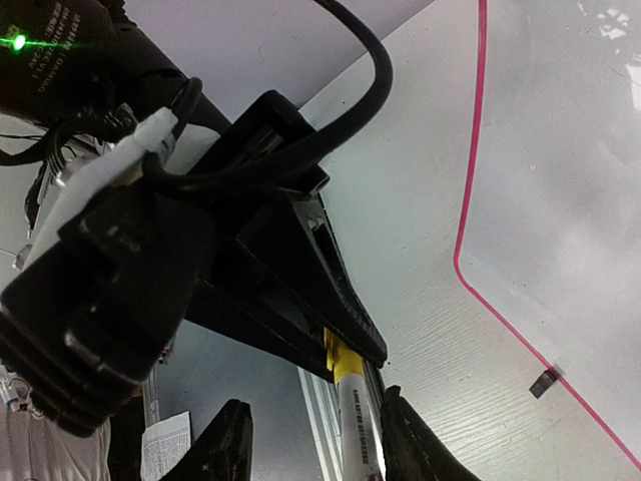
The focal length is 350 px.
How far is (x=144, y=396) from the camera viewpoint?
2.316 feet

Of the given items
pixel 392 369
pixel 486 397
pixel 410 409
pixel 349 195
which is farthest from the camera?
pixel 349 195

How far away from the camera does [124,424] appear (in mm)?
750

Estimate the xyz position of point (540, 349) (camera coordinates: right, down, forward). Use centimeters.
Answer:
(19.2, 9.1, 24.0)

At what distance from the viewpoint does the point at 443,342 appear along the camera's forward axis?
331 mm

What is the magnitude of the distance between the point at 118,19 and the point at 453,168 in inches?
14.72

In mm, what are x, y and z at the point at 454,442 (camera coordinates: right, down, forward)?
(140, 199, 283)

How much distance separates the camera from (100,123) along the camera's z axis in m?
0.12

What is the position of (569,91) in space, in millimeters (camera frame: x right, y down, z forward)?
(137, -80, 137)

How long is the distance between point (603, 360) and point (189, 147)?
11.03 inches

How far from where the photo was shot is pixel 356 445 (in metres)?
0.09

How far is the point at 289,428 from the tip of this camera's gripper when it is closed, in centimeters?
36.9

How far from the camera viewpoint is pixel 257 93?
62.5 cm

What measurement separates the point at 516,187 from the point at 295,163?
20.4cm

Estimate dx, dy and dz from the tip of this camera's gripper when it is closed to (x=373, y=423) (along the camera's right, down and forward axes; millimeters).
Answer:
(16, 4, 0)

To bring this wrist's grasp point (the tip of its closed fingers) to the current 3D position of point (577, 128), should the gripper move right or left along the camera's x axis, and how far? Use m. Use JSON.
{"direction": "right", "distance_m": 0.142}

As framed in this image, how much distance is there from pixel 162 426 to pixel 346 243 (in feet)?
1.84

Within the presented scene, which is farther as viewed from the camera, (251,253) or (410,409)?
(251,253)

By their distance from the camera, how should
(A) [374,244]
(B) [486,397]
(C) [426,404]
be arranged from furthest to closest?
1. (A) [374,244]
2. (C) [426,404]
3. (B) [486,397]

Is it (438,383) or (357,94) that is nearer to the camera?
(438,383)

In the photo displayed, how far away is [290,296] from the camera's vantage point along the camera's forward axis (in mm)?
120

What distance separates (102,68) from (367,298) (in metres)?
0.37

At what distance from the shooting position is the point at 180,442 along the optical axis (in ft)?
1.83

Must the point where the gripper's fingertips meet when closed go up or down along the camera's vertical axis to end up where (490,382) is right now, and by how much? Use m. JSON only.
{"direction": "down", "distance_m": 0.084}

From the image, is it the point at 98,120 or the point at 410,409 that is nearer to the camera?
the point at 410,409

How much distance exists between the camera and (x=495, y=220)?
0.24m

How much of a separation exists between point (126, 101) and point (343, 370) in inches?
5.57
